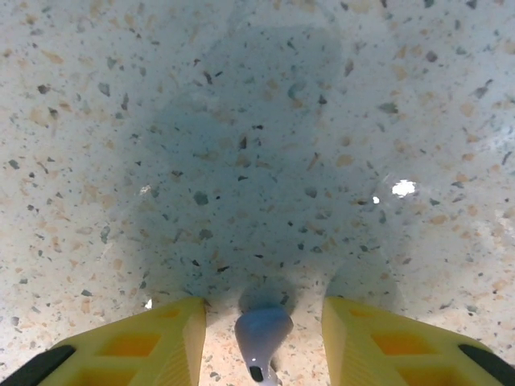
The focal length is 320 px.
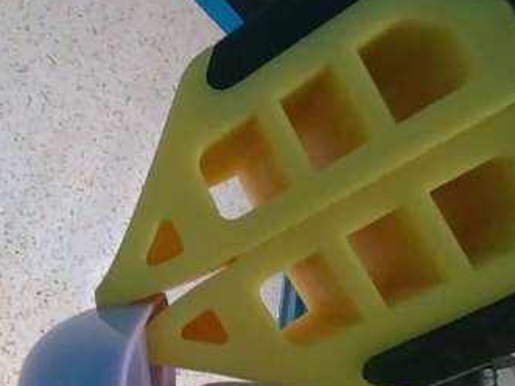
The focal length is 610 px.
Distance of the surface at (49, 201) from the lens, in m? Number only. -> 0.350
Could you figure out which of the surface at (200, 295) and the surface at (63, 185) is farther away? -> surface at (63, 185)
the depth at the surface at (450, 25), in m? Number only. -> 0.072
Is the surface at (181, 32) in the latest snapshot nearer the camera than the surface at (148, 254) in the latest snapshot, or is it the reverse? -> surface at (148, 254) in the latest snapshot
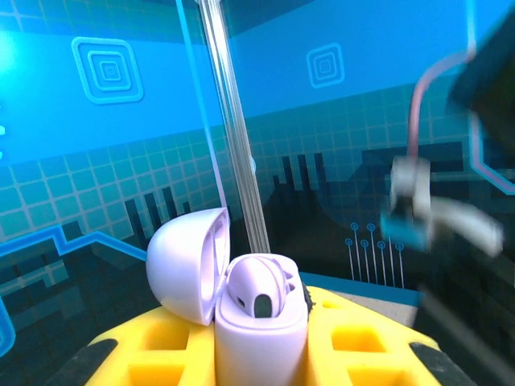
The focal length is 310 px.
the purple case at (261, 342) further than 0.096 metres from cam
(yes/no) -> No.
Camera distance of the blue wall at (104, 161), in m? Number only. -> 0.566
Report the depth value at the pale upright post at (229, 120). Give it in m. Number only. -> 0.783
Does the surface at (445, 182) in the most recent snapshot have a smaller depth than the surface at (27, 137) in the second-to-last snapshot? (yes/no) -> No.
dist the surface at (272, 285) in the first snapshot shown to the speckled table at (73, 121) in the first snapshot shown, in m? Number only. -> 0.066
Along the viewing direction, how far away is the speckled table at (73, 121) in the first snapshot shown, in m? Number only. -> 0.074
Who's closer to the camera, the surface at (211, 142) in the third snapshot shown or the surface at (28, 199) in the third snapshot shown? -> surface at (28, 199) in the third snapshot shown
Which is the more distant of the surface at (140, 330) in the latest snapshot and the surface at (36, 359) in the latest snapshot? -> surface at (36, 359) in the latest snapshot
